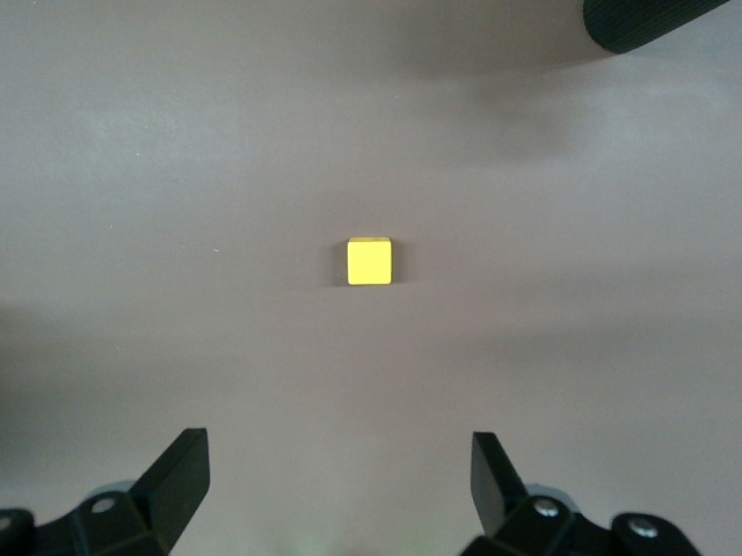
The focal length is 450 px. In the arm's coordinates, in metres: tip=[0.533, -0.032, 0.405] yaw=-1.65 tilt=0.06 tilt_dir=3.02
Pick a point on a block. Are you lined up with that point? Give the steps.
Block: pixel (369, 261)
Where the gripper would land: (362, 277)
Gap right in the image ≈ 0.008 m
Gap up in the image ≈ 0.019 m
Image right, in the arm's axes = (cos(yaw), sin(yaw)) = (cos(-1.65), sin(-1.65)) = (-0.079, -0.997)
Image up, in the arm's axes = (-sin(yaw), cos(yaw)) = (0.997, -0.079)
Move = gap right * image right + gap up * image up = 0.008 * (-0.079, -0.997) + 0.019 * (0.997, -0.079) = (0.018, -0.009) m
Goal = tip + move = (0.533, -0.032) + (0.018, -0.009) = (0.551, -0.041) m
Distance to move = sqrt(0.018^2 + (-0.009)^2) = 0.02012 m
Lined up (within 0.02 m)? 0.02012 >= 0.02, so no
